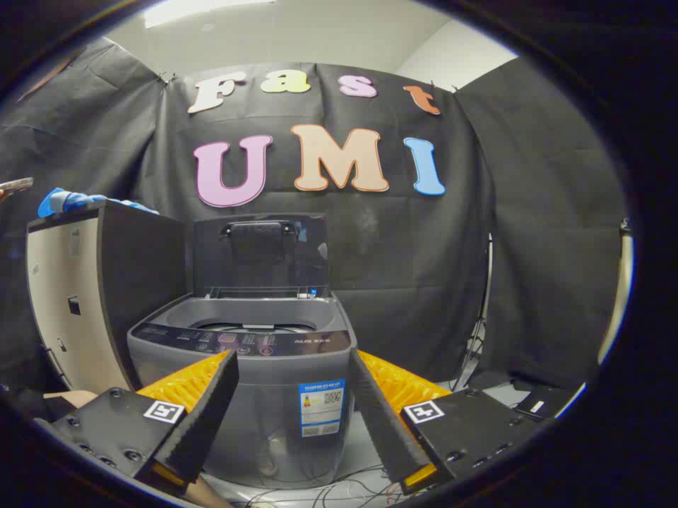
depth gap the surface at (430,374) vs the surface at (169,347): 24.3in
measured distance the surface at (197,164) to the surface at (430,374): 53.1in
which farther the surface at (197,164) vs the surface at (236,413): the surface at (197,164)
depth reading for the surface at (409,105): 31.8in
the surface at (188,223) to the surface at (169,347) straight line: 24.6in
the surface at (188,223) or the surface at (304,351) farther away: the surface at (188,223)
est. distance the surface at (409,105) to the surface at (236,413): 50.2in
